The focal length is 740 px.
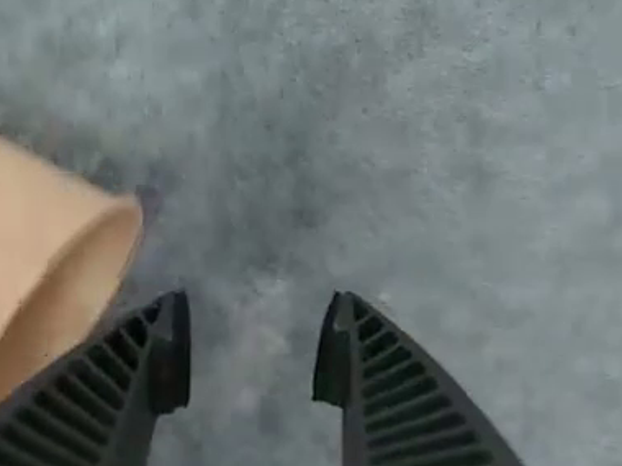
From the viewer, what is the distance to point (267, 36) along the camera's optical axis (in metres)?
0.295

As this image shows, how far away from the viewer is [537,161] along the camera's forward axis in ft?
0.999

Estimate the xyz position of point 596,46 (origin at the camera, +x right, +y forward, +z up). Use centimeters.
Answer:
(11.9, 32.6, 7.9)

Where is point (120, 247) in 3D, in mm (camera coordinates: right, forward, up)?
(-60, 231, -5)

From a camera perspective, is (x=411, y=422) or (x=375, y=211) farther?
(x=375, y=211)

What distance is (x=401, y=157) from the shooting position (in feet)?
0.961

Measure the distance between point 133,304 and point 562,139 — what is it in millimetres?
181

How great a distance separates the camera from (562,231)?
0.976 ft

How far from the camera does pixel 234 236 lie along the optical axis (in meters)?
0.269

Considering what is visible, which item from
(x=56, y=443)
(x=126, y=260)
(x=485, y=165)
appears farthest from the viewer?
(x=485, y=165)

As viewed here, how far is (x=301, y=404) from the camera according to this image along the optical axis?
258 millimetres

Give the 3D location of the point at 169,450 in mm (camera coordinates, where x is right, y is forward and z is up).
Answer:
(-46, 244, -71)

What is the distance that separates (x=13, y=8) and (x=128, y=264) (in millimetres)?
117

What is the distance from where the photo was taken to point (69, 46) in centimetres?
27.5

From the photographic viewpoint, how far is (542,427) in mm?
273

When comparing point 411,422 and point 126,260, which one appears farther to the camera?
point 126,260

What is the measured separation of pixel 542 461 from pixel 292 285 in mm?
103

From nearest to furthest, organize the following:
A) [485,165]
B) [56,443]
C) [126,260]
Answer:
[56,443] < [126,260] < [485,165]

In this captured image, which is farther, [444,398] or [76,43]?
[76,43]

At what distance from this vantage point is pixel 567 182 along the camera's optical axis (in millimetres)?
304

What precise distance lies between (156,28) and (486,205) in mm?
146

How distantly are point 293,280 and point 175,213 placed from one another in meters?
0.049

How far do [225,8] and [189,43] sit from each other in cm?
2.2
